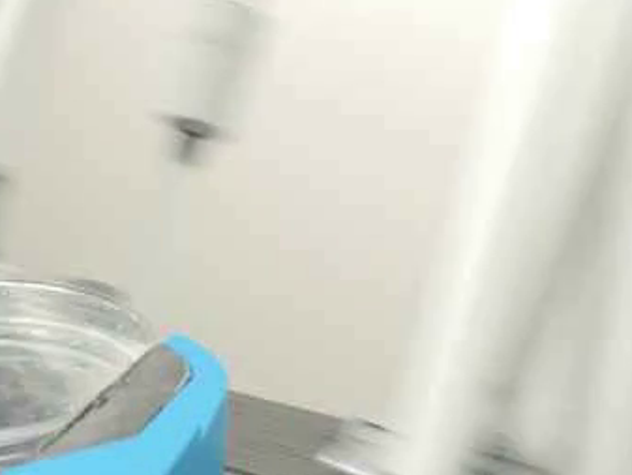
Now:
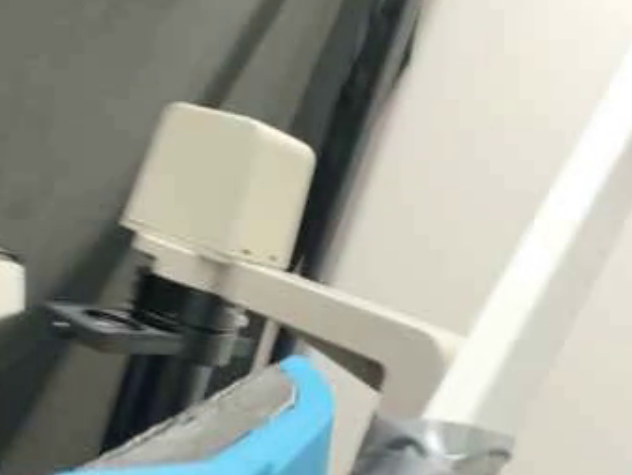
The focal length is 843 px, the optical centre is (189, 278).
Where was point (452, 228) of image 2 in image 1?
[75, 85]
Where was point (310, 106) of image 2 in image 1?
out of view
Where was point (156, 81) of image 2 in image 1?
out of view
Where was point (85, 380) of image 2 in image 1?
out of view
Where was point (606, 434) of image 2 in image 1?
[217, 232]
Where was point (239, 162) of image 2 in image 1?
out of view
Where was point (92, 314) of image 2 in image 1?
out of view
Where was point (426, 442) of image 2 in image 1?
out of view
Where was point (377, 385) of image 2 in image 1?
out of view
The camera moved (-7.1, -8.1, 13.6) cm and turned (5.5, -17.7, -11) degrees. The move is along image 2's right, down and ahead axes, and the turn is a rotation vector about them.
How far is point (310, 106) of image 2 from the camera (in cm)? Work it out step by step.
Match in image 1: out of view, so can't triangulate
Depth by eye: about 107.0 cm
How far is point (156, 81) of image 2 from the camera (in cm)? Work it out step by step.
Match in image 1: out of view, so can't triangulate
Depth by eye: about 87.5 cm
